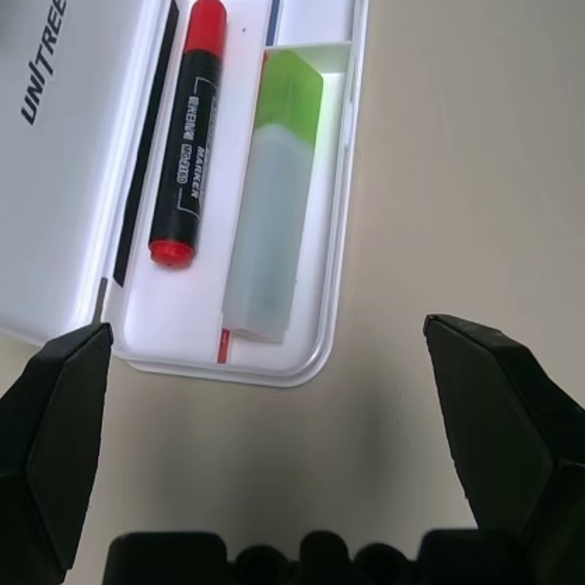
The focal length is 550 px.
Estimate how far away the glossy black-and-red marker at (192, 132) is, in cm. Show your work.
Actual size ≈ 1.7 cm
Edge pixels: (170, 129), (210, 135)
Apparent size = √((210 - 170)² + (135 - 129)²) = 40 px
Distance from the camera = focal length · actual size / apparent size = 550 · 1.7 / 40 = 23.4 cm
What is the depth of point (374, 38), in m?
0.233
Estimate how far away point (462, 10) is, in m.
0.226
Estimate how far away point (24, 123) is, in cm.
18.7
